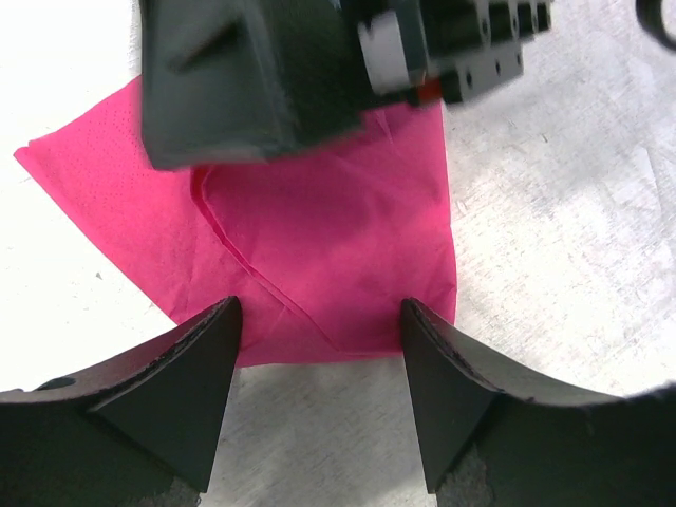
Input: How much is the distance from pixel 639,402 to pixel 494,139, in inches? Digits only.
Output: 6.5
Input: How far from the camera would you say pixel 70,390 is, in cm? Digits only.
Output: 6.8
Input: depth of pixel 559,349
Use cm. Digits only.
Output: 16.8
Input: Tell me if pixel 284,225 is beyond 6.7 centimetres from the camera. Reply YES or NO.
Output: YES
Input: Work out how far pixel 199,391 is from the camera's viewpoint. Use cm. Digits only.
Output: 10.5
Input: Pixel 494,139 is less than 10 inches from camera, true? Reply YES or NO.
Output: YES
